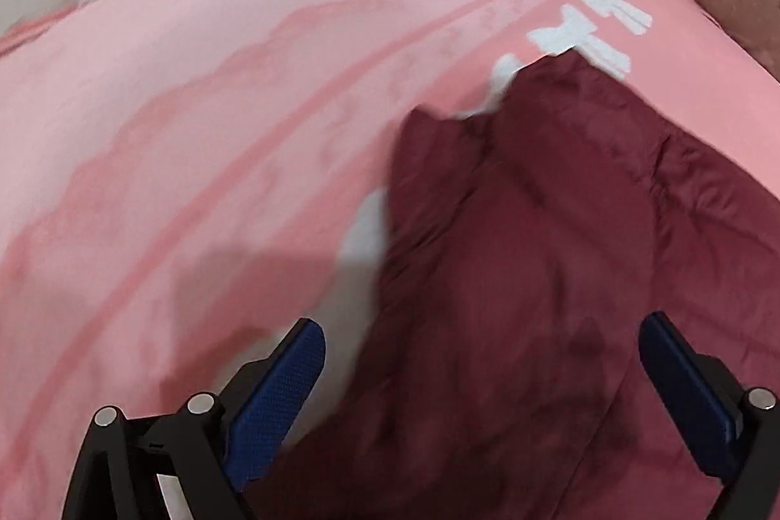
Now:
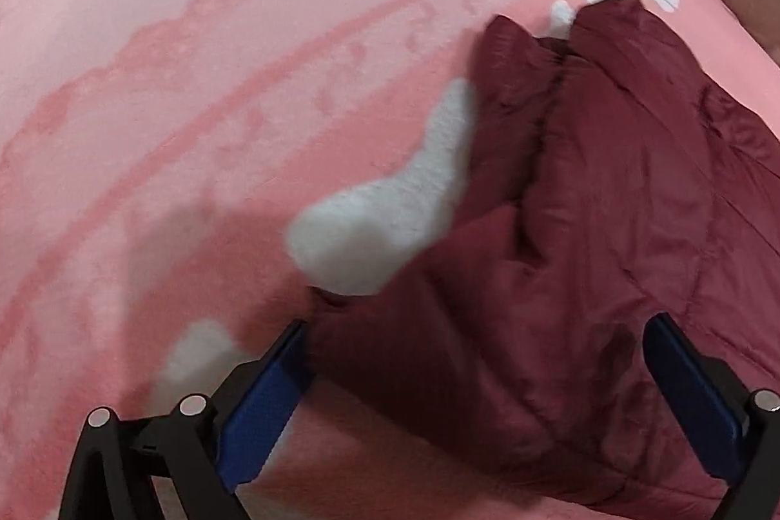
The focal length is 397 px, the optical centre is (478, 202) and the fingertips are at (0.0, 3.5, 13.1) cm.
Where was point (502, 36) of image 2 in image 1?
[417, 138]
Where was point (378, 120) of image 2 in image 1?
[286, 259]
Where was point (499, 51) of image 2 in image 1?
[413, 157]
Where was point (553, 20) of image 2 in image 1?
[493, 85]
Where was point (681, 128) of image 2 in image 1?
[622, 214]
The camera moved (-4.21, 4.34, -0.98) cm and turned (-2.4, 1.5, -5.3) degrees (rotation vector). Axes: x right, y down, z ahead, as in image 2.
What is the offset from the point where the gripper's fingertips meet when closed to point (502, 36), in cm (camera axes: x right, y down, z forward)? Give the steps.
Match in image 1: (417, 138)
Lens distortion: small
With the camera's turn undone = (417, 138) rotated by (2.4, -1.5, 5.3) degrees = (413, 115)
Parallax in x = 413 - 502 = -89 px
Pixels from centre = 413 - 478 = -65 px
Depth = (focal length · move right - pixels from centre · move ahead) / parallax = (397 · (-4.21) - (-65) · (-0.98)) / (-89) = (-1671.37 - 63.7) / (-89) = -1735.07 / (-89) = 19.5 cm
Right of the camera ≈ 1.3 cm
Down from the camera ≈ -8.6 cm
Offset = (right, down, depth) - fingertips = (1.3, -8.6, 19.5) - (0.0, 3.5, 13.1) = (1.3, -12.1, 6.4) cm
Between the fingers? no
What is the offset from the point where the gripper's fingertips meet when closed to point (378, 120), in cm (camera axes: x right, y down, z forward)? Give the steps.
Match in image 1: (286, 259)
Lens distortion: too large to triangulate
Depth by eye ≈ 15.8 cm
Right of the camera ≈ -4.1 cm
Down from the camera ≈ -3.4 cm
Offset = (right, down, depth) - fingertips = (-4.1, -3.4, 15.8) - (0.0, 3.5, 13.1) = (-4.1, -6.9, 2.7) cm
Between the fingers? no
